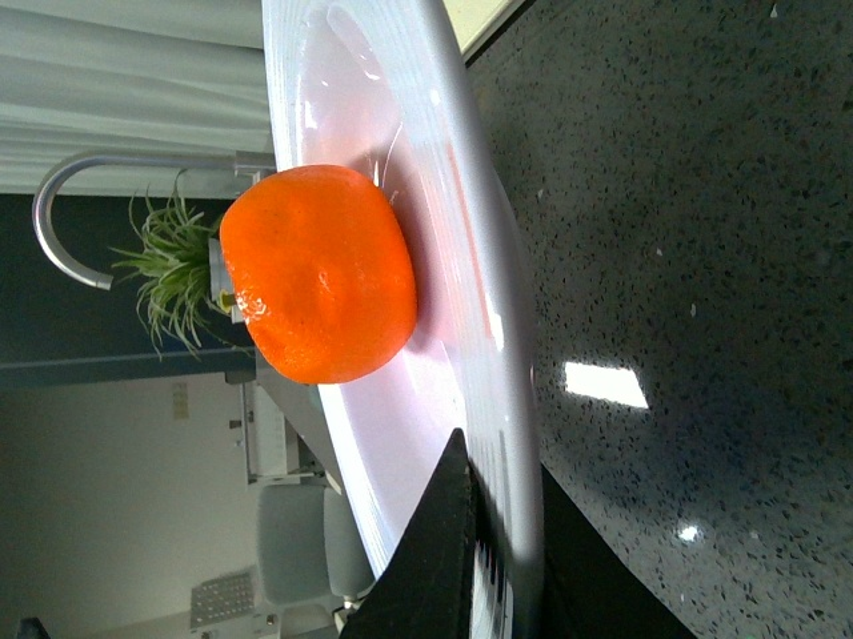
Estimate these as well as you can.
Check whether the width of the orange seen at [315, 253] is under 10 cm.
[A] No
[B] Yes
B
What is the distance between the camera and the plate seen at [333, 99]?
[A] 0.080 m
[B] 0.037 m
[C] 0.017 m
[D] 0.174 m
D
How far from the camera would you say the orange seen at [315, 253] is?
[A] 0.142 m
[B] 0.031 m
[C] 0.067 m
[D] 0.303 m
A
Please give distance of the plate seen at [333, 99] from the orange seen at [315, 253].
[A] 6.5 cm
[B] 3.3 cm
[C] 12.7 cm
A
